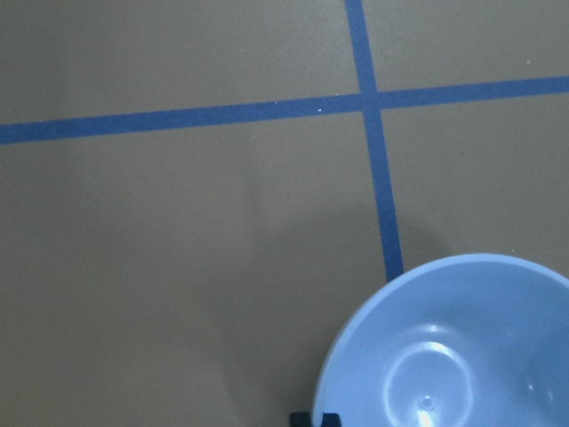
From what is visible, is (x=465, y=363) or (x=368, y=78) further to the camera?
(x=368, y=78)

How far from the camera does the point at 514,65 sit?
0.759 ft

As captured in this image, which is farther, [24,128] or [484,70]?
[484,70]

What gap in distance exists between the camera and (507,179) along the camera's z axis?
0.225 meters

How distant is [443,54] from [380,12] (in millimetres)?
42

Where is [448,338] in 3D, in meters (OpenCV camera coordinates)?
(0.079, 0.060, 0.199)

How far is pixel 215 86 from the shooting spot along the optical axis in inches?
8.38

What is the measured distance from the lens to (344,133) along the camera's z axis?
0.715 feet

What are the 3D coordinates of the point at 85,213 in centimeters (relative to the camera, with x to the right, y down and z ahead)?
(-9.7, -0.1, 20.1)

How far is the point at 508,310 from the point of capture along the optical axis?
0.187 m

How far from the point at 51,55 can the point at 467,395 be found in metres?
0.264

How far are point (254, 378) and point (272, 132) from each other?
0.124m

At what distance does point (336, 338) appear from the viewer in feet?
0.616

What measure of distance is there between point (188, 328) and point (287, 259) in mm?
59

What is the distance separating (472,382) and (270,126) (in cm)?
16.1

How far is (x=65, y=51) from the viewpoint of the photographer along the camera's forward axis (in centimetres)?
20.7

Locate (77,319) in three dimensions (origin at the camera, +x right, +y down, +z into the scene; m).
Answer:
(-0.099, 0.050, 0.197)

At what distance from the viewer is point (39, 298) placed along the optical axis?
0.641 feet

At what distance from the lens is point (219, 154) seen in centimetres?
21.0

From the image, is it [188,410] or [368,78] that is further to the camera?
[368,78]

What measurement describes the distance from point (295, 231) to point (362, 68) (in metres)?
0.095
